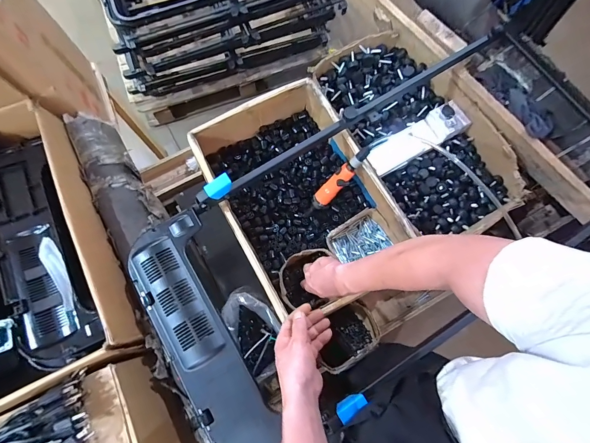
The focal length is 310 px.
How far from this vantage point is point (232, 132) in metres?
0.808

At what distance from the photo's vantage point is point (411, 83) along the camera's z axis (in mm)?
860

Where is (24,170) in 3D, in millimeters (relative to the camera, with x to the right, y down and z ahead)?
(-607, -116, 702)

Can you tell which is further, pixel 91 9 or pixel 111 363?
pixel 91 9

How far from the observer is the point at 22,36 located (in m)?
0.647

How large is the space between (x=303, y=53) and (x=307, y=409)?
169.7 cm

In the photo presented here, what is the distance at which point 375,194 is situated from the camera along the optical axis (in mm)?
750

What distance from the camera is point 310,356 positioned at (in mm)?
513

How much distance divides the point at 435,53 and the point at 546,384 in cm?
83.6

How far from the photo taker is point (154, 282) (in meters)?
0.598

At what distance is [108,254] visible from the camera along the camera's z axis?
2.208 feet

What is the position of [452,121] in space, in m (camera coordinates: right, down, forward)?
(0.416, -0.264, 0.826)

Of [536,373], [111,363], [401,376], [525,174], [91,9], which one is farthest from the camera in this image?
[91,9]

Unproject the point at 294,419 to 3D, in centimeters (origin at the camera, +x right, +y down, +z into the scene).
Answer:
(-0.1, 28.0, 44.1)

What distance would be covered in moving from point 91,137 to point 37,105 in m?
0.115

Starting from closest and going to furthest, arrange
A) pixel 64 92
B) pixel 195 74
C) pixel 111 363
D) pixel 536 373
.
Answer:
1. pixel 536 373
2. pixel 111 363
3. pixel 64 92
4. pixel 195 74

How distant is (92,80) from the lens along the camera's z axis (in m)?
0.955

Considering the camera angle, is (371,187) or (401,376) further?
(371,187)

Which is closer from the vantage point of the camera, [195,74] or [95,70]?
[95,70]

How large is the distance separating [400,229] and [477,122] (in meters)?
0.379

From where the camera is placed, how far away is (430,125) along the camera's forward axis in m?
0.846

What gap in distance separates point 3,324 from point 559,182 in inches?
48.11

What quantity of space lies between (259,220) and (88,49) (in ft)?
6.962
